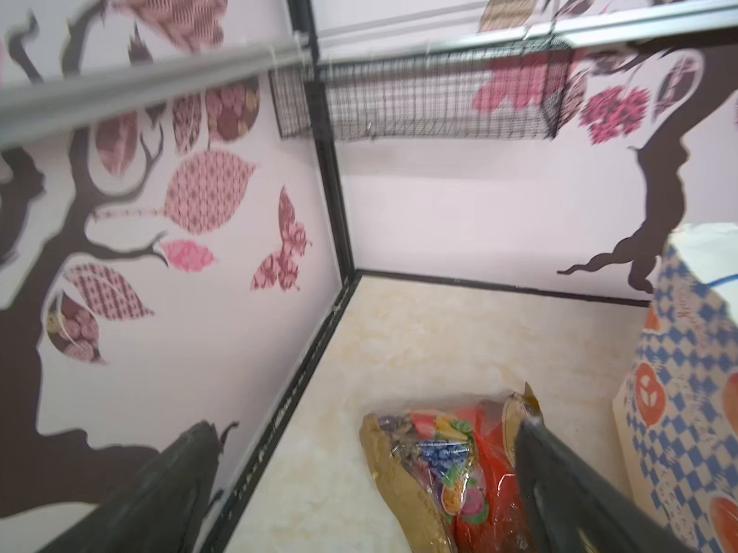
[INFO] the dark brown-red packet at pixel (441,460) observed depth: 14 in
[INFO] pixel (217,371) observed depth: 17 in
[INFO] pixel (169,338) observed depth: 14 in
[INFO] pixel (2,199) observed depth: 8 in
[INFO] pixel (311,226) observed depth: 25 in
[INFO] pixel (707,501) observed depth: 8 in
